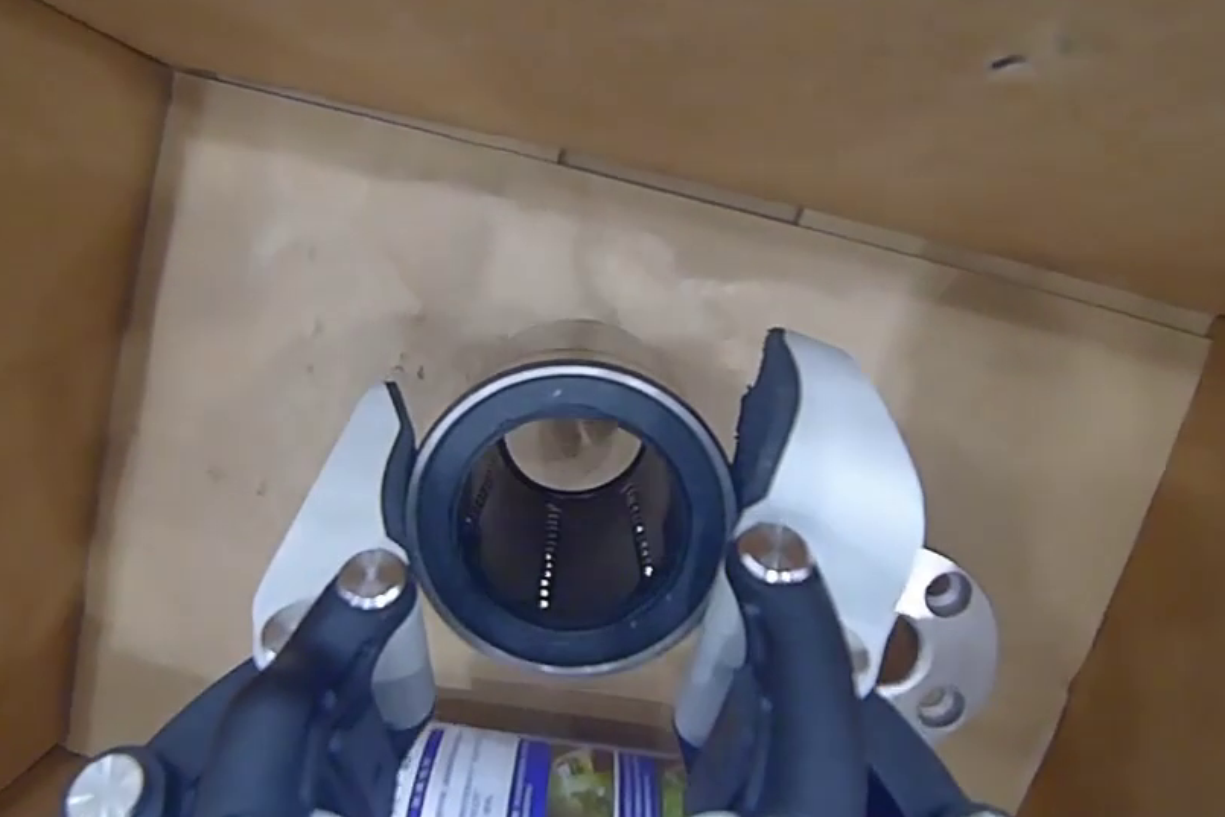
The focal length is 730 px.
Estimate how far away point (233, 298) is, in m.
0.21
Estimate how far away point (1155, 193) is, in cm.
10.5
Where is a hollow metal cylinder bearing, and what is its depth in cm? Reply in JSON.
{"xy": [565, 463], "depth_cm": 19.9}
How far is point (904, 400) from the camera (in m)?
0.19
